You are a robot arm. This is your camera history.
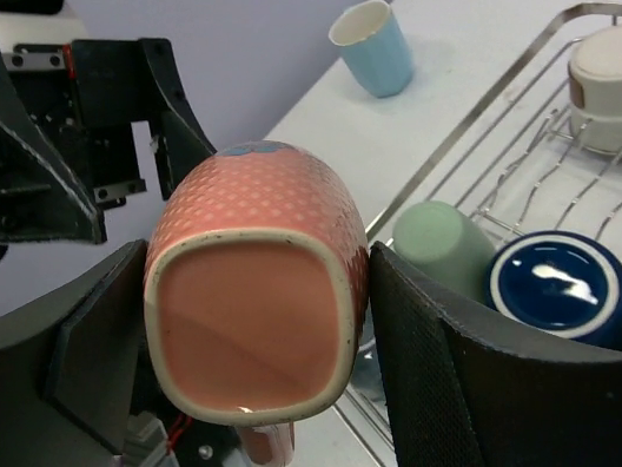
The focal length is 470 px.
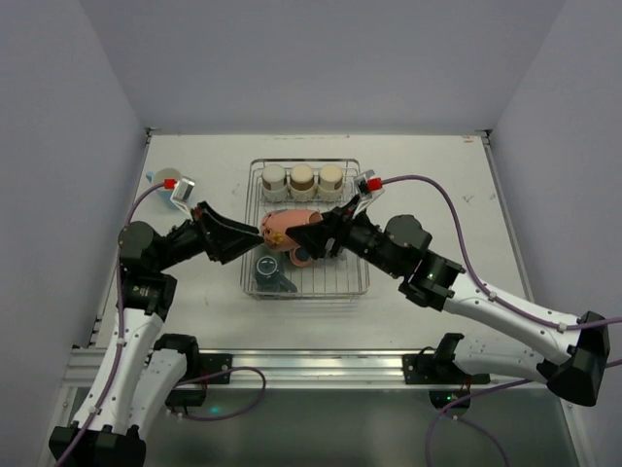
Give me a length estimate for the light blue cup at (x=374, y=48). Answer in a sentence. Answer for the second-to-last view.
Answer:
Tip to tip, the light blue cup at (x=374, y=48) measures about 12.9 cm.
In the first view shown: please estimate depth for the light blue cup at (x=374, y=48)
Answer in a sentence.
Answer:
The range from the camera to the light blue cup at (x=374, y=48) is 56.3 cm.
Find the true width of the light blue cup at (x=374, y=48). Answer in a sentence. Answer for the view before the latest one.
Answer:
The light blue cup at (x=374, y=48) has a width of 7.7 cm.
